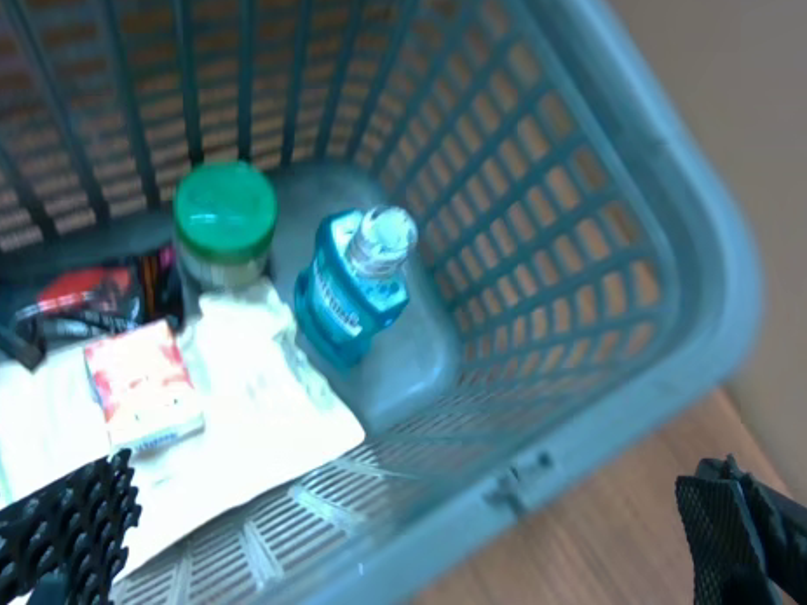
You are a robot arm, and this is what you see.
(1) Would the round green lid appear on the left or right if this photo were shown mirrored?
Solution: Right
(2) Which direction, left or right, would you tug the round green lid to get it farther from the middle of the image?
Solution: Left
